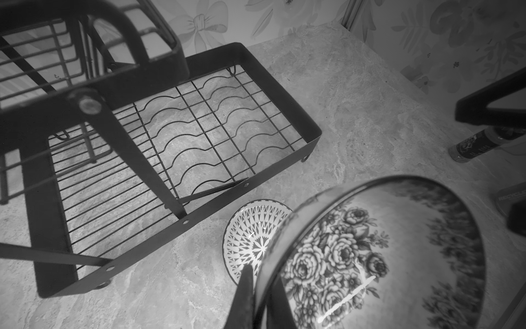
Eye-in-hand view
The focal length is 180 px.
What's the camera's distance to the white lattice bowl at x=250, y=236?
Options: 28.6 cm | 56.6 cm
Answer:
28.6 cm
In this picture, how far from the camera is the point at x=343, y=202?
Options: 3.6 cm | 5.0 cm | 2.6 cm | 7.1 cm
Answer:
7.1 cm
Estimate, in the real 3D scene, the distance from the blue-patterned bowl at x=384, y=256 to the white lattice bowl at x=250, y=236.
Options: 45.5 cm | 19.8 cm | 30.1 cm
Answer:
19.8 cm
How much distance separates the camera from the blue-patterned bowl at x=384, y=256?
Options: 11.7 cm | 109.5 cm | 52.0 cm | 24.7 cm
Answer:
11.7 cm
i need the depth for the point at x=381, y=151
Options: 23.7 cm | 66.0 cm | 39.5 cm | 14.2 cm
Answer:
39.5 cm
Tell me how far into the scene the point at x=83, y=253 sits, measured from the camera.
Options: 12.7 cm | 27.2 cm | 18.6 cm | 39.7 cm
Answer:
27.2 cm
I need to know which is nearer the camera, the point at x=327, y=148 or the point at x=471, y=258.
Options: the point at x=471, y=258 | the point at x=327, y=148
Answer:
the point at x=471, y=258
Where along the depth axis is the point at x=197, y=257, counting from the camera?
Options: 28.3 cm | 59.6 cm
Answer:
28.3 cm
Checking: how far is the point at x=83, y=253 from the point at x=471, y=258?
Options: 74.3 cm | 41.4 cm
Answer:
41.4 cm
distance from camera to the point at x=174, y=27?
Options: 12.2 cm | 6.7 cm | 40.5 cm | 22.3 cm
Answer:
40.5 cm
